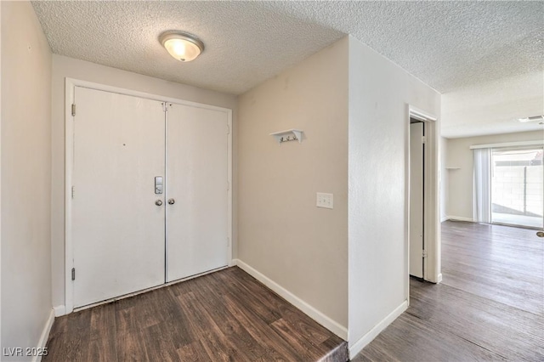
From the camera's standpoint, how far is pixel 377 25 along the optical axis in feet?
5.33

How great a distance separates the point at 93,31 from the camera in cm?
173

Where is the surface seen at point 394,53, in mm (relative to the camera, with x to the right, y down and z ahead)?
(1098, -1136, 2002)

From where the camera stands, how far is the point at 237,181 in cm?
321

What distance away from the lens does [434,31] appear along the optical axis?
1698mm

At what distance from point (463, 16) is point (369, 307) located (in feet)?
7.52

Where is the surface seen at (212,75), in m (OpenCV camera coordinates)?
(-0.66, -1.17, 2.47)

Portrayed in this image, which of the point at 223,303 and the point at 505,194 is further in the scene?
the point at 505,194

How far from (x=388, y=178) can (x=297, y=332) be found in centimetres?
158

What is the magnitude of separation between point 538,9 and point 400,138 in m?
1.14

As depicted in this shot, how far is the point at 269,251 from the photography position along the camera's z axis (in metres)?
2.62

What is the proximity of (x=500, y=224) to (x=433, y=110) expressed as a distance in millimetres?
5721

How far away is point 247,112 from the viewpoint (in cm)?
297

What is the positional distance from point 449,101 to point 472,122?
2.18 metres

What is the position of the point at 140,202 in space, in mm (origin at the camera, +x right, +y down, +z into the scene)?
(-1445, 239, 2465)

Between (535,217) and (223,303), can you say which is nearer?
(223,303)

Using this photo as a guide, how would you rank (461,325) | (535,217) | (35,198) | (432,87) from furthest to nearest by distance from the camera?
(535,217)
(432,87)
(461,325)
(35,198)

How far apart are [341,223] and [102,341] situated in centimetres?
210

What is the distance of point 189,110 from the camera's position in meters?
2.77

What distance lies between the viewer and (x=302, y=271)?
218cm

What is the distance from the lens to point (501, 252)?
3.99 meters

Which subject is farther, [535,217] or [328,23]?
[535,217]

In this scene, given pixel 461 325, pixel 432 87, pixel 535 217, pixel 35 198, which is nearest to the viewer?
pixel 35 198
